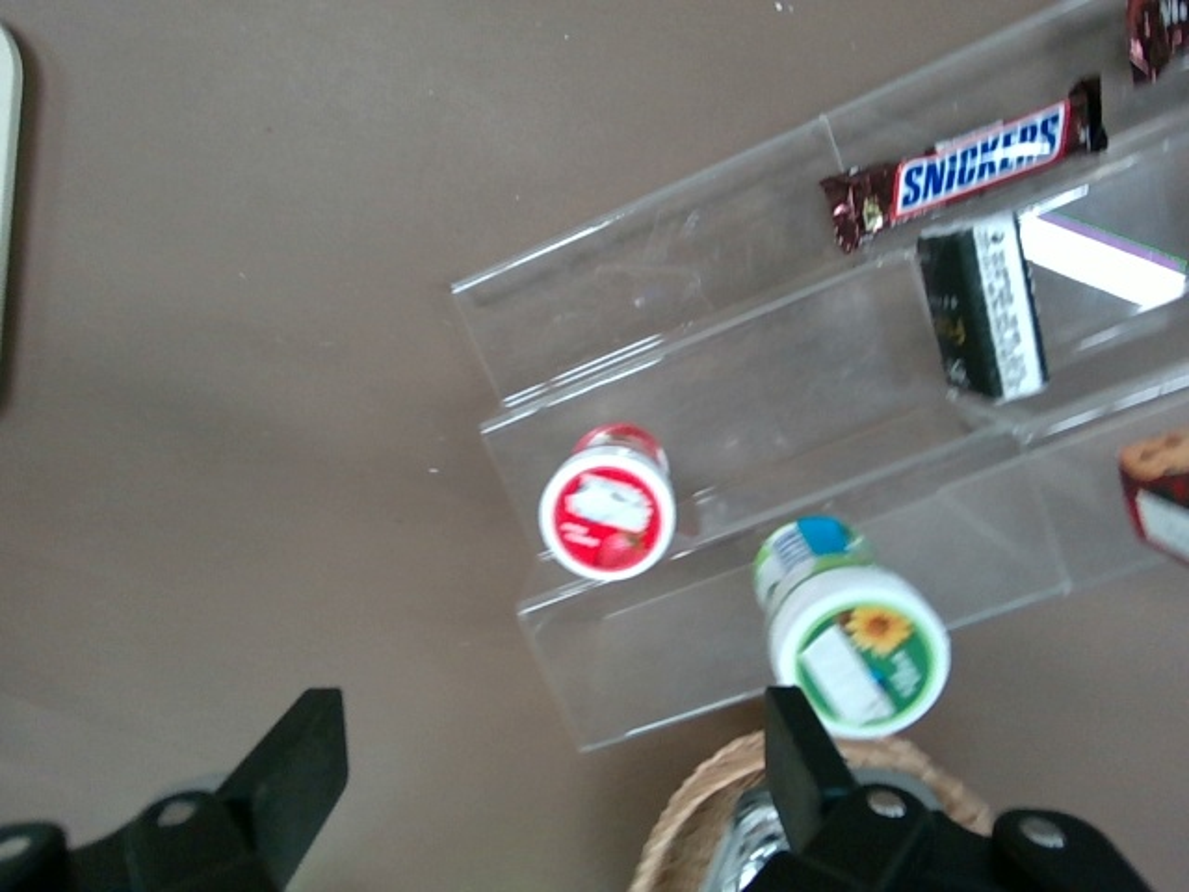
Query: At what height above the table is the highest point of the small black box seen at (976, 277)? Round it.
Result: Its top is 6 inches up.
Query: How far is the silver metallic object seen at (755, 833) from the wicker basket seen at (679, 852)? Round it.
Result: I'd say 3 inches.
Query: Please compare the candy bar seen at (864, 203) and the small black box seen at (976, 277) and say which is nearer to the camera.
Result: The small black box.
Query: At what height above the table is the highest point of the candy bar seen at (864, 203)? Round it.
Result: It reaches 2 inches.
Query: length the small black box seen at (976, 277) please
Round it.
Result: 3 inches, roughly.
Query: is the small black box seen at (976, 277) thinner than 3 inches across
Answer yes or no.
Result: Yes.
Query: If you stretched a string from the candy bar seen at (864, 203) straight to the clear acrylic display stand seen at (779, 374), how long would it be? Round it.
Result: Approximately 4 inches.
